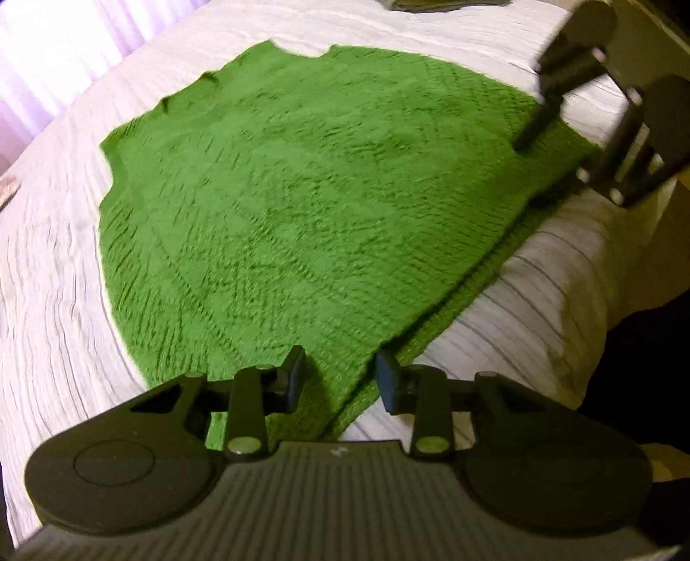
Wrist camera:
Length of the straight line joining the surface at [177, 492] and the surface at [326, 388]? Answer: 10.2 centimetres
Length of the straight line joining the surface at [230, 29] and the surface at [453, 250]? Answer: 71.9 centimetres
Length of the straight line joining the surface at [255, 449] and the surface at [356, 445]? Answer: 2.2 centimetres
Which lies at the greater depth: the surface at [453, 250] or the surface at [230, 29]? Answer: the surface at [230, 29]
